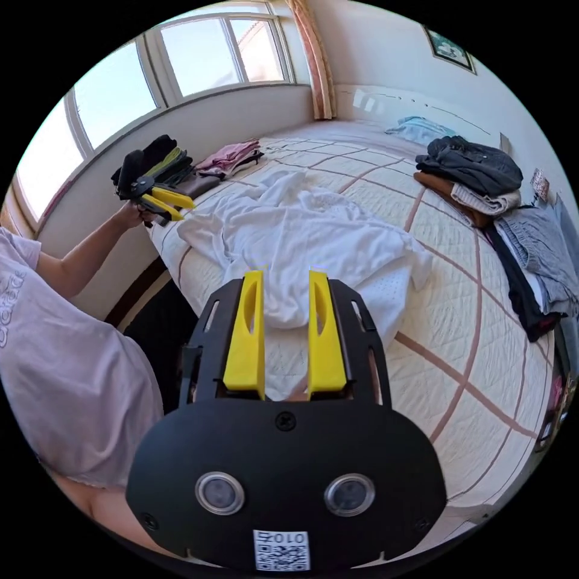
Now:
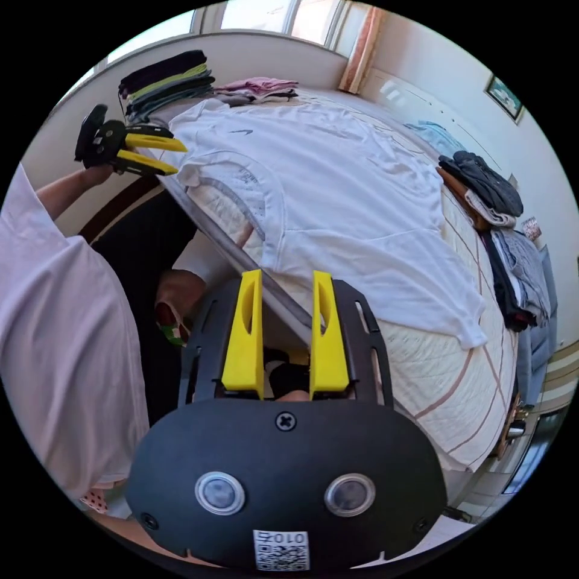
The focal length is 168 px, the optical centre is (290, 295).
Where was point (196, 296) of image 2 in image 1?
hidden
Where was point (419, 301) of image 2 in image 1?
hidden
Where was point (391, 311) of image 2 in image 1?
hidden
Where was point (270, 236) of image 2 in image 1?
hidden
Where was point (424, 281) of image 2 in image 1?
hidden
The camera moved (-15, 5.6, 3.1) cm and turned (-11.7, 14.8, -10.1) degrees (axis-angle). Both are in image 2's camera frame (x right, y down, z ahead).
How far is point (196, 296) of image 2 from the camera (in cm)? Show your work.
Same point in image 1: hidden, so can't triangulate
Depth: about 43.2 cm
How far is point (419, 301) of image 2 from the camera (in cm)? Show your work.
Same point in image 1: hidden, so can't triangulate
Depth: about 16.9 cm
